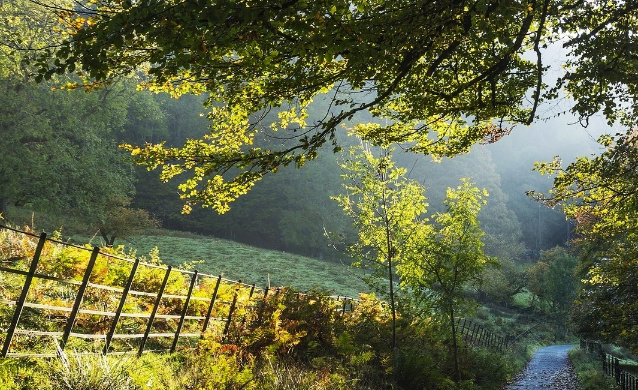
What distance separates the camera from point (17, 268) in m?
7.90

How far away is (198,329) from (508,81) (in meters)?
7.60

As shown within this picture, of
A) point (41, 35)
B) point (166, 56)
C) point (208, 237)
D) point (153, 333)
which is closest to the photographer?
point (166, 56)

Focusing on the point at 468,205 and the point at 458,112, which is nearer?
the point at 458,112

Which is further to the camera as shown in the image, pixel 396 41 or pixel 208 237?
pixel 208 237

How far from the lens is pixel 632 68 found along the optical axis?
5.98m

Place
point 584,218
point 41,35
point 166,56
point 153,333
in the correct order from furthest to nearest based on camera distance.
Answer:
point 41,35, point 584,218, point 153,333, point 166,56

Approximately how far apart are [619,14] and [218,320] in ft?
29.8

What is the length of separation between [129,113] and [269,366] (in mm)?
52337

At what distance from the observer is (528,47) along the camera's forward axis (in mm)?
5781

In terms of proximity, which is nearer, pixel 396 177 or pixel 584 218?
pixel 396 177

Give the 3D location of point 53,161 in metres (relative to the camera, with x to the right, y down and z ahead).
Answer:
(-13.95, -1.81, 34.03)

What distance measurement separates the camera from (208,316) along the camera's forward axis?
10999mm

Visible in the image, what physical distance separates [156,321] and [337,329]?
13.2ft

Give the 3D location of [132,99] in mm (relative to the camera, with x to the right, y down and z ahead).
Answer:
(-12147, -6533, 41473)

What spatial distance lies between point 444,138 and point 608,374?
1785 centimetres

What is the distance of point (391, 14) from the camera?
15.7 ft

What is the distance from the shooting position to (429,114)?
6.71m

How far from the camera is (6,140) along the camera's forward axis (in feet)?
109

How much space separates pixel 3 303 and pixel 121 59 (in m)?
3.69

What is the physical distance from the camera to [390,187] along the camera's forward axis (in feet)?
52.0

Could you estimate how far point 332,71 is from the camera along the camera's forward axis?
6.03 meters

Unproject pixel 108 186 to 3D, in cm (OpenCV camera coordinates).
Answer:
(-1177, -47, 3569)
